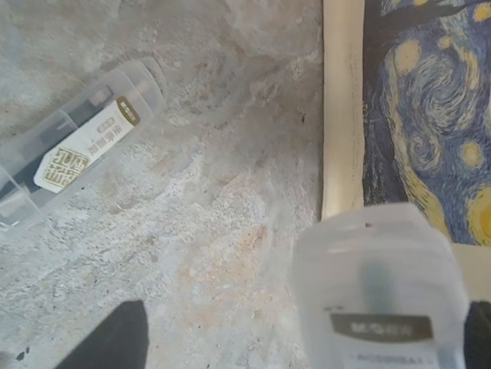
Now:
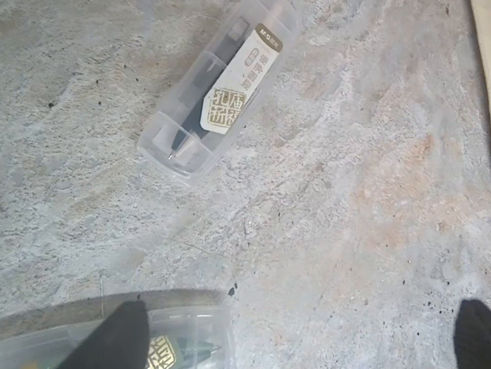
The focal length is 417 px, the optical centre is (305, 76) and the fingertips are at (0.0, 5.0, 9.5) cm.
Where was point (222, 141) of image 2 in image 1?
[53, 199]
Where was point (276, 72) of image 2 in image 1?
[128, 142]
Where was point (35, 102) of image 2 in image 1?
out of view
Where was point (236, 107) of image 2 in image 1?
[76, 169]
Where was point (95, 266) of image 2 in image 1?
out of view
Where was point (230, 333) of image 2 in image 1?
out of view
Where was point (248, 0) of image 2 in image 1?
[117, 72]
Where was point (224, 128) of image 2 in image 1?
[58, 187]
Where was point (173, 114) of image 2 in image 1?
[8, 163]
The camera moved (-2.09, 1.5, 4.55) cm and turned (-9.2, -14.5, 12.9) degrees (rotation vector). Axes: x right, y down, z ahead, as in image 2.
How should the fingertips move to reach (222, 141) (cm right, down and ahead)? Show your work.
In image 1: (53, 199)
Lens distortion: small, but non-square pixels can throw off triangulation
Estimated depth: about 24.3 cm
Right of the camera: about -4.8 cm
Down from the camera: about 3.5 cm
Offset = (right, down, depth) - fingertips = (-4.8, 3.5, 24.3) - (0.0, 5.0, 9.5) = (-4.8, -1.5, 14.8) cm
Between the fingers? no
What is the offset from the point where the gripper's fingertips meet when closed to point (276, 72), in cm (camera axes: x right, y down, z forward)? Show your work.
In image 1: (128, 142)
Lens distortion: small, but non-square pixels can throw off triangulation
Estimated depth: about 27.4 cm
Right of the camera = (x - centre x) * depth / focal length = (276 - 305) * 27.4 / 417 = -1.9 cm
Down from the camera = (y - centre y) * depth / focal length = (72 - 76) * 27.4 / 417 = -0.3 cm
Offset = (right, down, depth) - fingertips = (-1.9, -0.3, 27.4) - (0.0, 5.0, 9.5) = (-1.9, -5.3, 17.9) cm
Between the fingers? no
